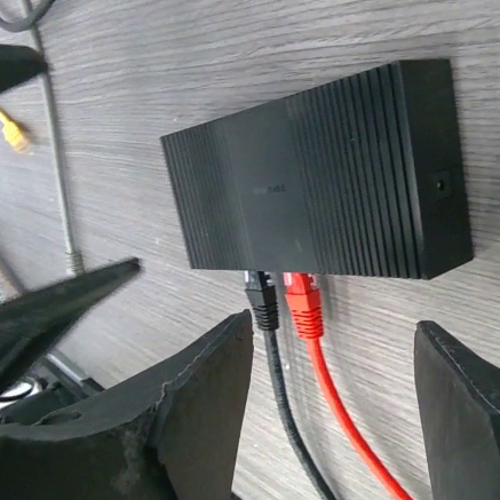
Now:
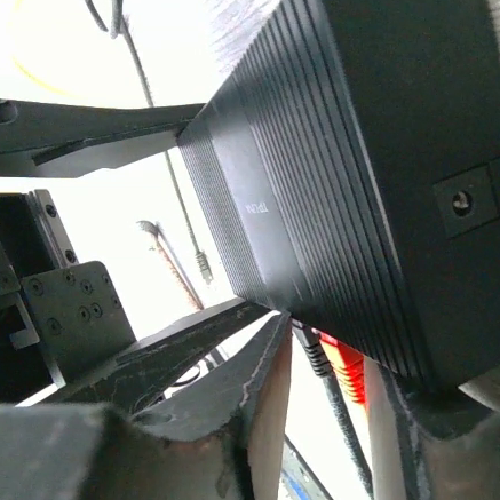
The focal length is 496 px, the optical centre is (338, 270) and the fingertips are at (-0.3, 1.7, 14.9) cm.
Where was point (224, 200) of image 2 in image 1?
[216, 188]
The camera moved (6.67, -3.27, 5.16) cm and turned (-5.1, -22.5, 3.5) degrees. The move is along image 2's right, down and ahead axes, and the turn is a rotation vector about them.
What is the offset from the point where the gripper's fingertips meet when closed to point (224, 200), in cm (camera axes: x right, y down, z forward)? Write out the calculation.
Match in image 1: (216, 188)
Lens distortion: small
Corrected for the turn = (216, 188) rotated by (5.1, 22.5, -3.5) degrees = (407, 145)
Disparity in x = 407 − 224 = 183 px
Pixels from centre = 407 − 338 = 69 px
Depth = (focal length × move right − pixels from centre × move ahead) ÷ disparity = (496 × 6.67 − 69 × 5.16) ÷ 183 = (3308.32 − 356.04) ÷ 183 = 2952.28 ÷ 183 = 16.1 cm
Right of the camera = (x − centre x) × depth ÷ focal length = (224 − 338) × 16.1 ÷ 496 = -3.7 cm
Down from the camera = (y − centre y) × depth ÷ focal length = (200 − 270) × 16.1 ÷ 496 = -2.3 cm
Offset = (right, down, depth) − fingertips = (-3.7, -2.3, 16.1) − (-0.3, 1.7, 14.9) = (-3.4, -4.0, 1.2) cm
Is that point where the fingertips would close? no
